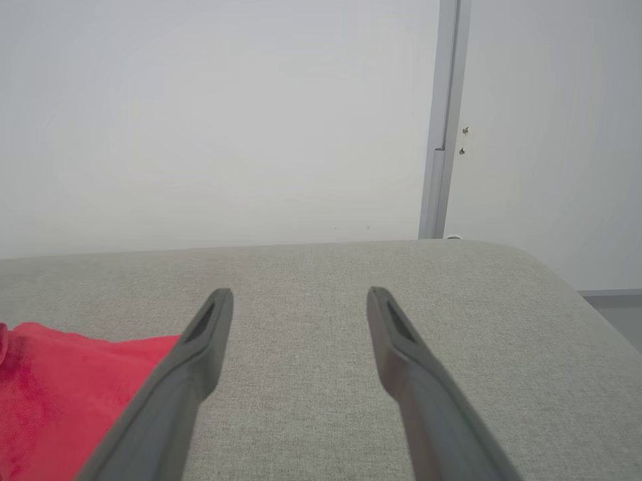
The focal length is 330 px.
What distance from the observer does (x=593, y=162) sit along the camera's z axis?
2.288 feet

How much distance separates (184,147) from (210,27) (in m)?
0.210

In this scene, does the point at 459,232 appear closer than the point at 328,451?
No

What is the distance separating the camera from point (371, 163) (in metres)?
0.647

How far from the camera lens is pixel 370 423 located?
244 millimetres

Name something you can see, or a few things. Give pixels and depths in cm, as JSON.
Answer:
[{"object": "garment", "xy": [31, 395], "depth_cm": 21.9}]

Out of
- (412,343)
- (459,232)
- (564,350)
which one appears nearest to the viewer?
(412,343)

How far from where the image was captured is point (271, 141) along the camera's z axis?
61.8 centimetres

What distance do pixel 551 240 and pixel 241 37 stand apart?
0.756 m

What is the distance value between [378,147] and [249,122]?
0.246 m

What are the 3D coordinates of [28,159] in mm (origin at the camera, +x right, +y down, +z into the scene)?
(-580, -162, 597)

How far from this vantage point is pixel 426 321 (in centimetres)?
33.9

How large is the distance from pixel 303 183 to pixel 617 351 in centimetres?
50.6

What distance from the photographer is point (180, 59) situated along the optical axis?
54.3 cm

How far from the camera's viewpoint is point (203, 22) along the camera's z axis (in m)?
0.521

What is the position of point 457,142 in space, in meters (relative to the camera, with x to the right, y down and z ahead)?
(0.264, -0.191, 0.667)

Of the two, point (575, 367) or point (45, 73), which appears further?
point (45, 73)

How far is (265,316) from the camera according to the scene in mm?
344
